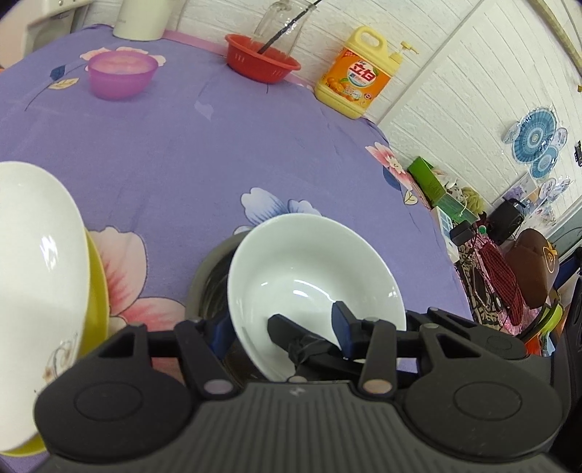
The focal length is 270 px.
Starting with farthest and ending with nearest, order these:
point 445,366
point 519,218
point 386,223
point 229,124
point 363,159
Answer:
point 519,218 > point 363,159 > point 386,223 > point 229,124 > point 445,366

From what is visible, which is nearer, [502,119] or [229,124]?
[229,124]

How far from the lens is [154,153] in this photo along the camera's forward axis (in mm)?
235

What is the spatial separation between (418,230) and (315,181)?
0.691 feet

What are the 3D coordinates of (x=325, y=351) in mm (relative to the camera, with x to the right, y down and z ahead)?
(11, 50, 116)

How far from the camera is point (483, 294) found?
662 millimetres

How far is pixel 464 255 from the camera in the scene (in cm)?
72.5

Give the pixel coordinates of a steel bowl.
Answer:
(215, 277)

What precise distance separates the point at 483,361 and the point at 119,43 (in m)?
0.660

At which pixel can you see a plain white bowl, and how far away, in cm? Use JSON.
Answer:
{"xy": [313, 269], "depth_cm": 18.3}

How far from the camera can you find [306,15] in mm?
417

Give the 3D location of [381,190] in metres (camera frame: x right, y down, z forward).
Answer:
(0.140, -0.088, 0.449)

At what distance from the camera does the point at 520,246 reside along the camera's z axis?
40.21 inches

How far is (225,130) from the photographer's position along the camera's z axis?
320 millimetres

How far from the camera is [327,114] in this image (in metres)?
0.566

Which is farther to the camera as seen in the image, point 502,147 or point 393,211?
point 502,147

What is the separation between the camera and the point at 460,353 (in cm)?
7.6

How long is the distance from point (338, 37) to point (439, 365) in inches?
29.74

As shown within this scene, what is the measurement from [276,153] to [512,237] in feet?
4.753
